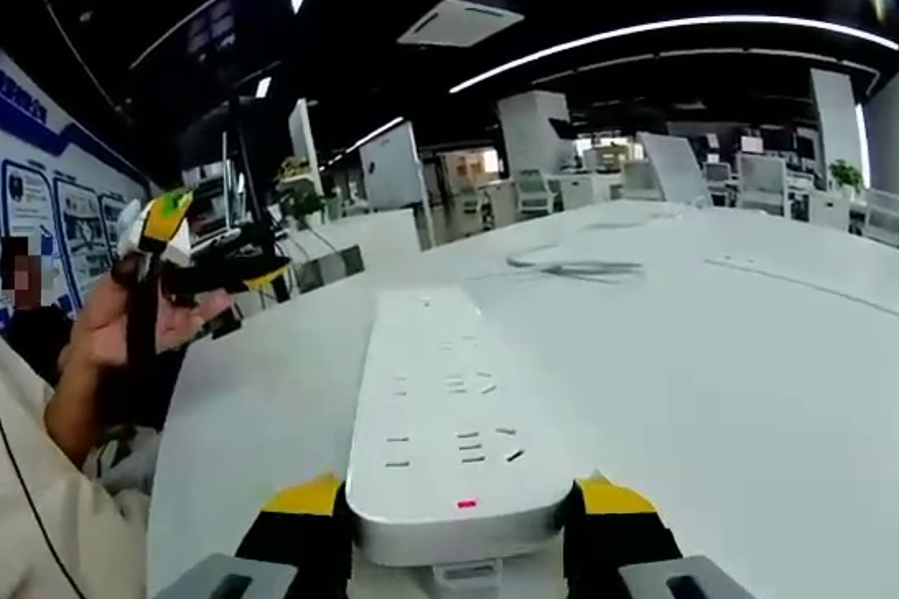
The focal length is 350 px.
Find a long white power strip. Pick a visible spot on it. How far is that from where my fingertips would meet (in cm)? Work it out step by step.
Where the fingertips would meet: at (487, 470), depth ~ 12.8 cm
Long white power strip: at (461, 478), depth ~ 9.5 cm
Ahead = object depth - fingertip depth = 9.5 - 12.8 = -3.3 cm
Right of the fingertips ~ -1.0 cm
Down from the fingertips ~ -1.2 cm
Distance = sqrt(ahead**2 + right**2 + down**2) = sqrt((-3.3)**2 + (-1.0)**2 + (-1.2)**2) = 3.7 cm
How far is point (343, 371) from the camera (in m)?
0.259
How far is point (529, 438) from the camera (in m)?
0.111
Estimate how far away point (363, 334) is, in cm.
32.0
